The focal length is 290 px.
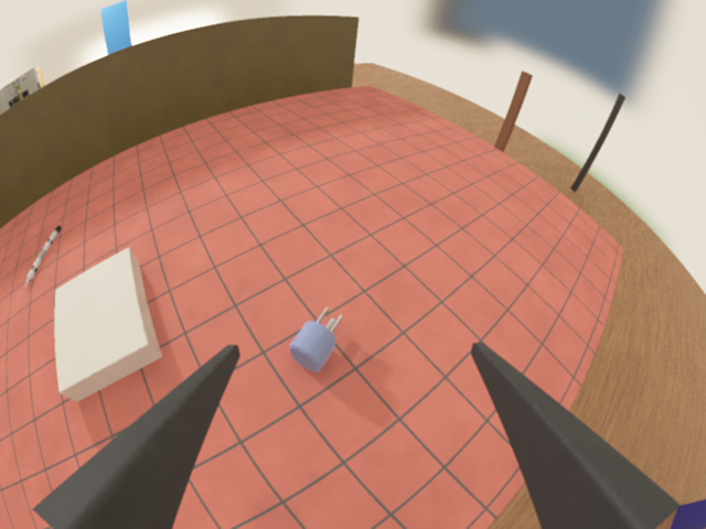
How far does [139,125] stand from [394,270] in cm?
64.2

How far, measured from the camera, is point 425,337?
23.8 centimetres

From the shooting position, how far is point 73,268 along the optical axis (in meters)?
0.237

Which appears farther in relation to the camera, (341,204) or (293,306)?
(341,204)

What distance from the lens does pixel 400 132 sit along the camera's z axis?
0.498 metres

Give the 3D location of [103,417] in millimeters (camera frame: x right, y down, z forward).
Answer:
(-212, 130, 152)

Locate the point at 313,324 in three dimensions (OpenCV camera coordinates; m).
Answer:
(-0.028, 0.043, 0.199)

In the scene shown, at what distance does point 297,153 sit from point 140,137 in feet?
1.410

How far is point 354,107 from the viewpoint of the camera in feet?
1.860

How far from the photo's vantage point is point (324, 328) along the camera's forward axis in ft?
0.647

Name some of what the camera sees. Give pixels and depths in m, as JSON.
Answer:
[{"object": "box", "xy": [103, 326], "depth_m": 0.178}, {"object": "charger", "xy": [314, 343], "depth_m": 0.189}, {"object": "pen", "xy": [42, 255], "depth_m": 0.233}]

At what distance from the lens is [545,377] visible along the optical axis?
8.52 inches

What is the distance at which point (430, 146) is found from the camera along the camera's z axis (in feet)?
1.560

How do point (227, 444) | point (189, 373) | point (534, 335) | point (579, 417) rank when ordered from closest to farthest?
point (227, 444)
point (189, 373)
point (534, 335)
point (579, 417)

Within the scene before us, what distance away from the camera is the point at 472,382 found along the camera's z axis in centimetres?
21.3

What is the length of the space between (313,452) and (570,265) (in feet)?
1.266

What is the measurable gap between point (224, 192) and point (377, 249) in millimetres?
213
